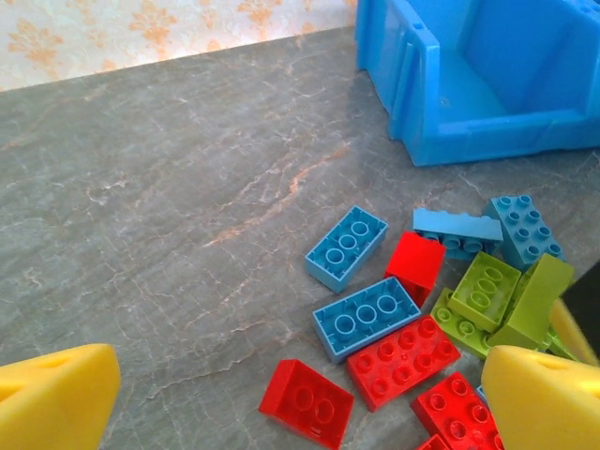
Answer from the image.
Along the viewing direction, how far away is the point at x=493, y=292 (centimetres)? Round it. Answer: The camera is 25 cm from the point at x=493, y=292.
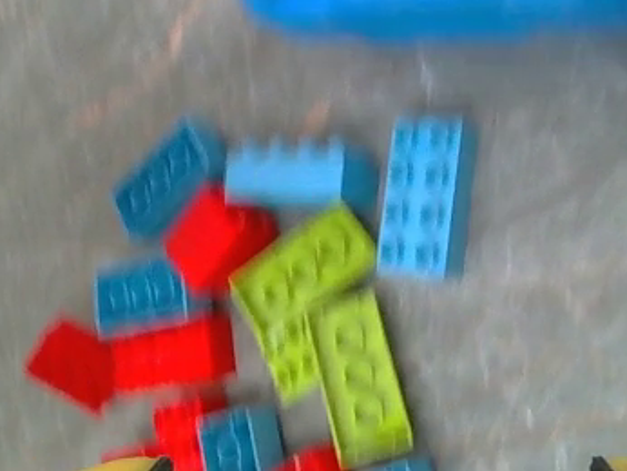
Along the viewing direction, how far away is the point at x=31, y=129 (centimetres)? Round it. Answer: The camera is 47 cm from the point at x=31, y=129.
